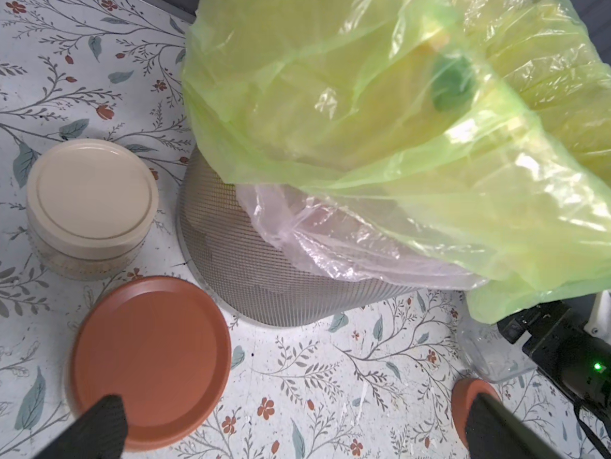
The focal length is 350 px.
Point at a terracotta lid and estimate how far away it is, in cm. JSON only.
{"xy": [151, 353], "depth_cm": 18.1}
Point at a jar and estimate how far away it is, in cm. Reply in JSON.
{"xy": [89, 187], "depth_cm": 23.5}
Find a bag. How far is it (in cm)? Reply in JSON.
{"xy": [396, 77], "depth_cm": 10.8}
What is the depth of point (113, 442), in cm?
8.9
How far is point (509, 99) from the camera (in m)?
0.102
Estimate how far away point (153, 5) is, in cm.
44.4
